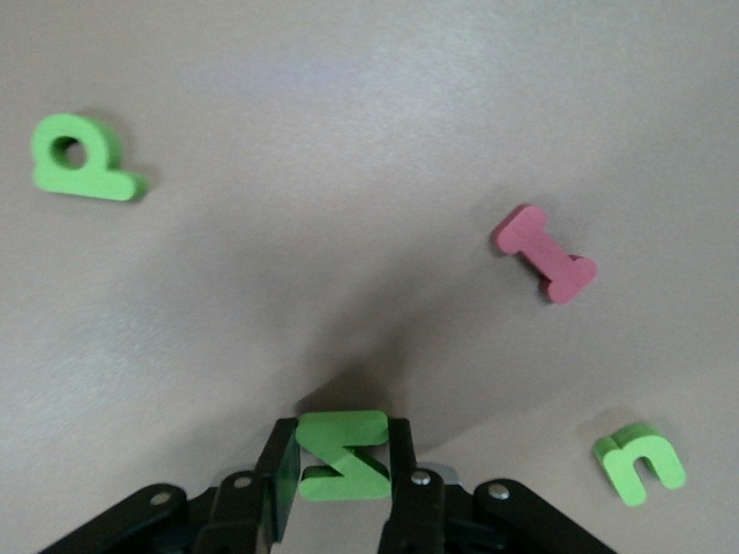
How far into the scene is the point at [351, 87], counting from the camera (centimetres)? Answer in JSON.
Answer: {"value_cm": 13.7}
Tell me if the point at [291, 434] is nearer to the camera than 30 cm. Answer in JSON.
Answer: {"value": true}
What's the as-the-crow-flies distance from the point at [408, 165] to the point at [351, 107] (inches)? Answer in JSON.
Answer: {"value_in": 1.0}
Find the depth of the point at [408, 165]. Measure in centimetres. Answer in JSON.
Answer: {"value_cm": 14.1}
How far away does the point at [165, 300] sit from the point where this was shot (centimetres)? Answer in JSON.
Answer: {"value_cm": 15.2}
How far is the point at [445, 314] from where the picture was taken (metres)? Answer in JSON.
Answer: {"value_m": 0.151}
